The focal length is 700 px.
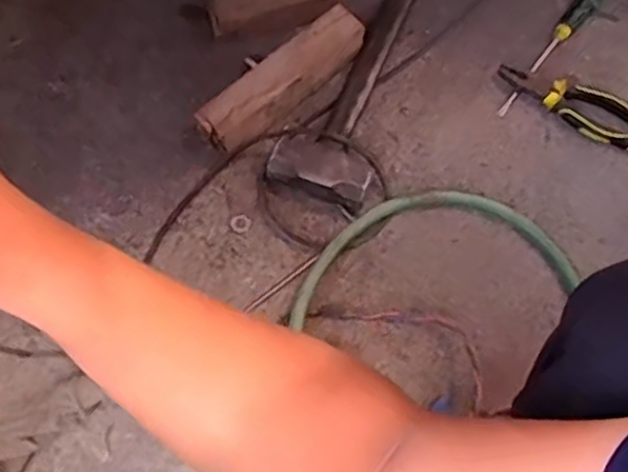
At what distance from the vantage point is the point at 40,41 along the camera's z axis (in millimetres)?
904

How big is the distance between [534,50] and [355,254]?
368 mm

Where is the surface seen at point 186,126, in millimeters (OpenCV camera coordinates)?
(-153, -133, 855)

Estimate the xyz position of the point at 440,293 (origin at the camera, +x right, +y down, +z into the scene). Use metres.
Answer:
(0.140, 0.063, 0.777)

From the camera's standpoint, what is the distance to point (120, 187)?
0.815 meters

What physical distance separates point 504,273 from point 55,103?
569mm

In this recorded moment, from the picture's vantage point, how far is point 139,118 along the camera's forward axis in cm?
85.2

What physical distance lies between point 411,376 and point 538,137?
33.4 cm

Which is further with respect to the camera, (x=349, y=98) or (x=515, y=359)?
(x=349, y=98)

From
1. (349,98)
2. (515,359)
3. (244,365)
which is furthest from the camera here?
(349,98)

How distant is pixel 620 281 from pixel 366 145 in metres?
0.471

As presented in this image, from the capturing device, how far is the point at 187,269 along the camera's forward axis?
30.91 inches

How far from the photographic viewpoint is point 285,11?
0.860 meters

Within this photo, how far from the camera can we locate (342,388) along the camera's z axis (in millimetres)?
375

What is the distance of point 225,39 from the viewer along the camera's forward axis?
888mm

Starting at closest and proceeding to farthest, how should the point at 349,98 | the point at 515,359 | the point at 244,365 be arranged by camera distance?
the point at 244,365
the point at 515,359
the point at 349,98

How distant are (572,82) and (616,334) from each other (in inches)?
22.95

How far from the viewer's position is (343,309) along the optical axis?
0.764m

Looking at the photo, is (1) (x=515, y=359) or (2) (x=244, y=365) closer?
(2) (x=244, y=365)

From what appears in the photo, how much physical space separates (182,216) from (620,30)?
0.610 m

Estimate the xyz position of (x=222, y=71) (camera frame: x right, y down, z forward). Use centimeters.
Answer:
(-11.4, -20.8, 88.5)

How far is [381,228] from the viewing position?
798 mm

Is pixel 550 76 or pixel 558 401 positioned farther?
pixel 550 76
